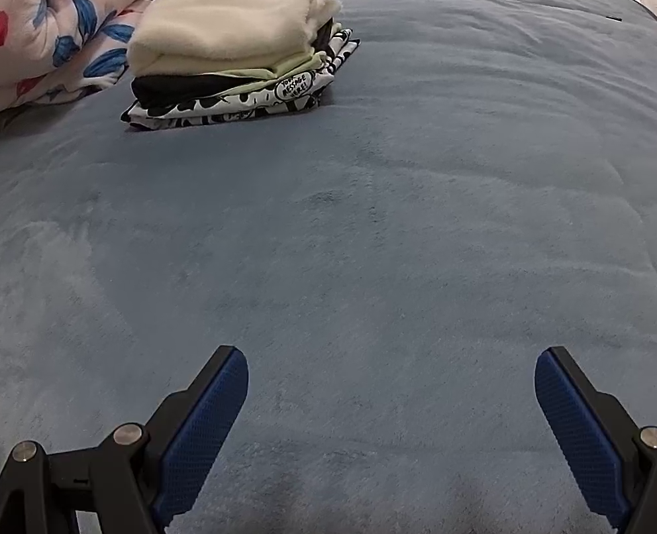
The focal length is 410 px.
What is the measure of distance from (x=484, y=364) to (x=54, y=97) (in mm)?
908

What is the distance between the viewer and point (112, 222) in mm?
409

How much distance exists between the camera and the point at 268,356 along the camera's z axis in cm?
29.4

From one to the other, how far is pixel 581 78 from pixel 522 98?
0.161 metres

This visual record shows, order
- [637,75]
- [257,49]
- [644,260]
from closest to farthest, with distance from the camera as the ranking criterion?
[644,260] < [257,49] < [637,75]

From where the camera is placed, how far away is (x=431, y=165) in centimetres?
41.5

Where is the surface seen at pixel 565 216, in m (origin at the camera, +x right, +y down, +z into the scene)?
(0.231, -0.048, 0.351)

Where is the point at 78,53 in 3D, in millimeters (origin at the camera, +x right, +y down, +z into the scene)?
(-515, -402, 616)

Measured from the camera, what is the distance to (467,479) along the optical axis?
0.720 ft

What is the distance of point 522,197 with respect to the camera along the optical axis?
373 millimetres

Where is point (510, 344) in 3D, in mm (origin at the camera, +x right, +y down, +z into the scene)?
(133, 59, 277)

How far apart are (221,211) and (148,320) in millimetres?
135

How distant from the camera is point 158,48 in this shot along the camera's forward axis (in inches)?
17.88

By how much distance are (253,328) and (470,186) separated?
251 millimetres

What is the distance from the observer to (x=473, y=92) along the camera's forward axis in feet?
1.653

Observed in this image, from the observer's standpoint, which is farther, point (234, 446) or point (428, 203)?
point (428, 203)

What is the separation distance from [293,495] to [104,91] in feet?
2.507

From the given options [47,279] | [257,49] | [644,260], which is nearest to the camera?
[644,260]

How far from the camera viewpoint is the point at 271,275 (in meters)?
0.342

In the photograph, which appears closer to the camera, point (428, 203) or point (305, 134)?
point (428, 203)

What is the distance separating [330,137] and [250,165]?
3.94 inches

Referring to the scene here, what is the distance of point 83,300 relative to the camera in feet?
1.121

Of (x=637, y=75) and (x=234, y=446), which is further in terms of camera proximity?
(x=637, y=75)
